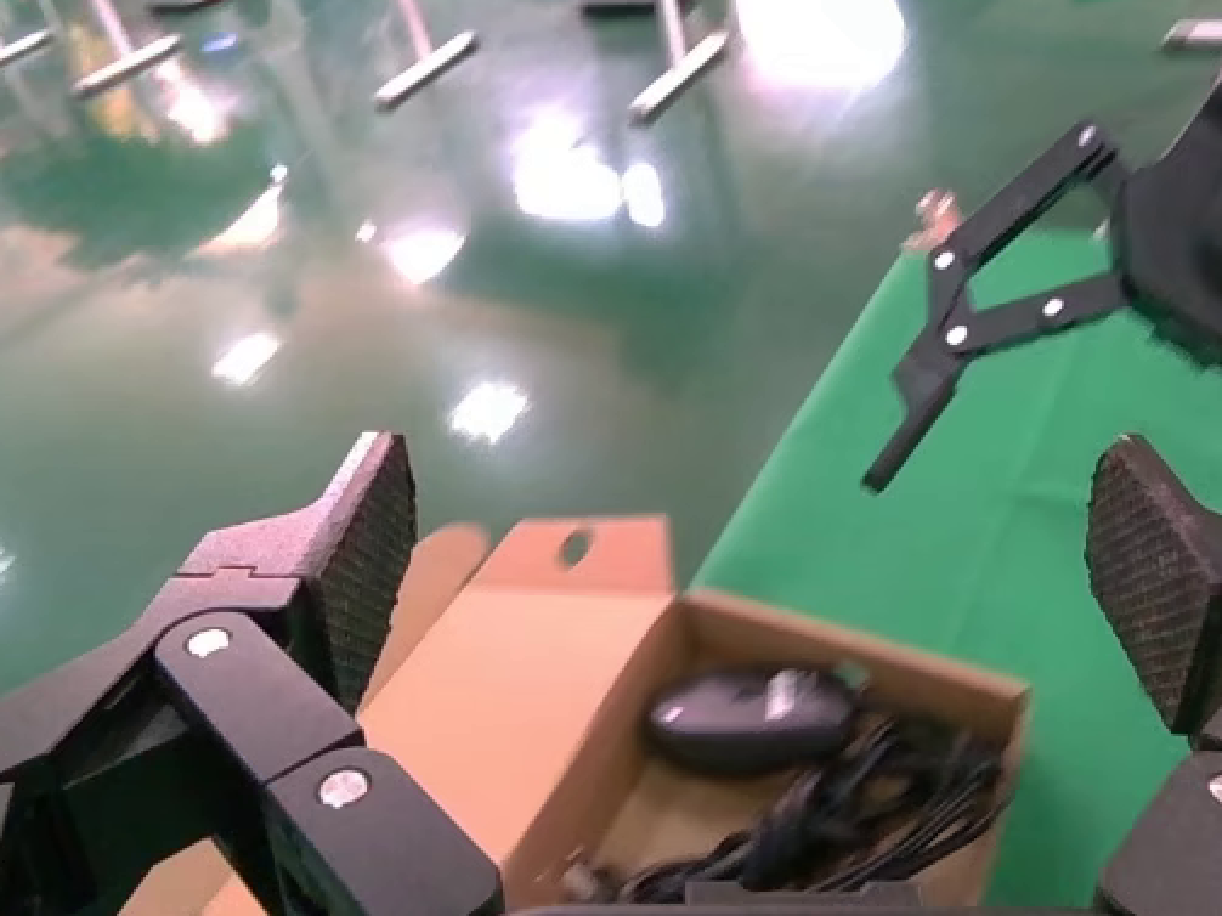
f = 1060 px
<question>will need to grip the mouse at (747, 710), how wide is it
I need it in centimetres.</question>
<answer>To fit around the mouse at (747, 710), the fingers should spread 5.1 centimetres.</answer>
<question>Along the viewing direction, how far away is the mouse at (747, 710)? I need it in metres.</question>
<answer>The mouse at (747, 710) is at a depth of 0.518 metres.</answer>
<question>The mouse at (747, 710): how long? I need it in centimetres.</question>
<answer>At its longest, the mouse at (747, 710) measures roughly 10.5 centimetres.</answer>
